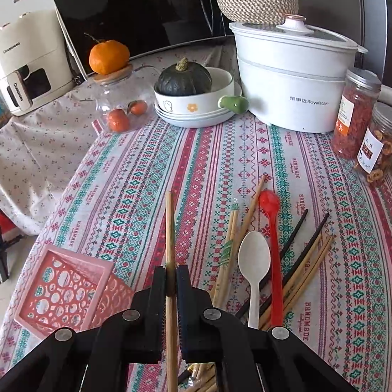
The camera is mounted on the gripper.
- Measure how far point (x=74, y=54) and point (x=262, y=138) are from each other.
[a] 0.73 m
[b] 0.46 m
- [b] 0.46 m
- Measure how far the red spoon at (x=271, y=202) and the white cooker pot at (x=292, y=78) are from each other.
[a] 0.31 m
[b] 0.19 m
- [b] 0.19 m
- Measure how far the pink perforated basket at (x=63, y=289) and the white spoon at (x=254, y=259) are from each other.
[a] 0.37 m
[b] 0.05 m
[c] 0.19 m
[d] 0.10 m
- [c] 0.19 m
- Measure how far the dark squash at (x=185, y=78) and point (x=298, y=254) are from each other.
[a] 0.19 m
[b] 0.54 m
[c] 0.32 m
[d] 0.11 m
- [c] 0.32 m
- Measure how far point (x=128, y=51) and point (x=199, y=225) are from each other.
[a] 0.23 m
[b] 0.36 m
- [b] 0.36 m
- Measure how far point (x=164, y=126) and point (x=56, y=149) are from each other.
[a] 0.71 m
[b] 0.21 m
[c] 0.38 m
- [c] 0.38 m
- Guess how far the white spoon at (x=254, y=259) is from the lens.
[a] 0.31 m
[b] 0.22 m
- [b] 0.22 m
